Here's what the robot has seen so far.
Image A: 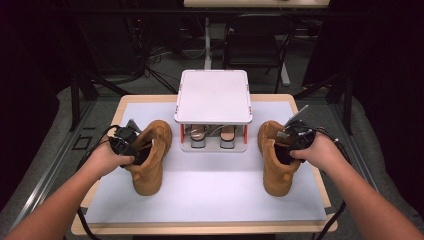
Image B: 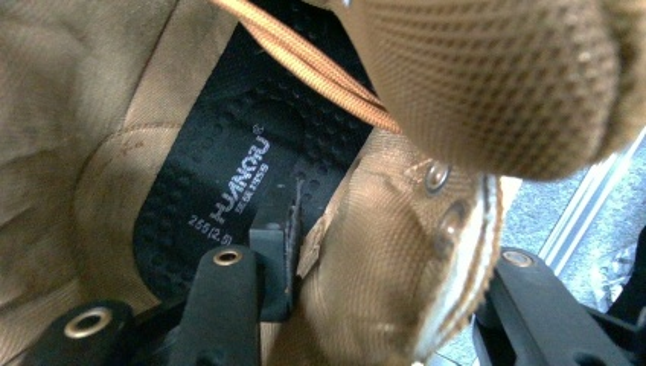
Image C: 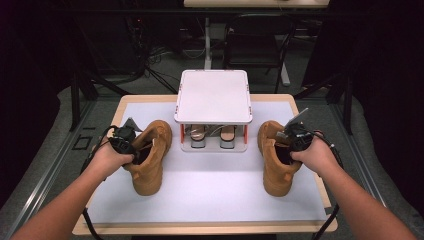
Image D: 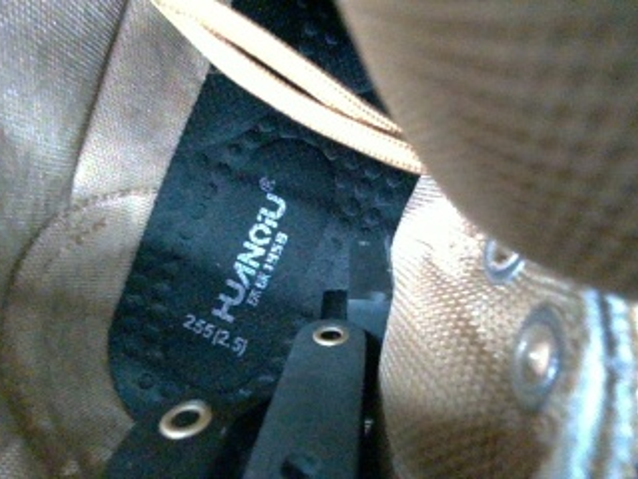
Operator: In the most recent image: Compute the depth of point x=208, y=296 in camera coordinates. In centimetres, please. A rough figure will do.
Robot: 14
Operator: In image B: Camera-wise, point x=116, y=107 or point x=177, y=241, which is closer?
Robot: point x=116, y=107
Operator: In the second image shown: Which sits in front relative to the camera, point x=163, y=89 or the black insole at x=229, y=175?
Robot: point x=163, y=89
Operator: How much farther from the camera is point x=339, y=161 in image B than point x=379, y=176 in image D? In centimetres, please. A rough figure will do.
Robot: 3
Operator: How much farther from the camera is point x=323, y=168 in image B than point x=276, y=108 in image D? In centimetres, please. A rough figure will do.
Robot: 3
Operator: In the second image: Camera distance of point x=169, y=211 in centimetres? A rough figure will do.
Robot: 14
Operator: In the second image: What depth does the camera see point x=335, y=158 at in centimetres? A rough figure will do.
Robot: 15
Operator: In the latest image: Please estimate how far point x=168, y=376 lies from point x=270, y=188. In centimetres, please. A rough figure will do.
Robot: 6
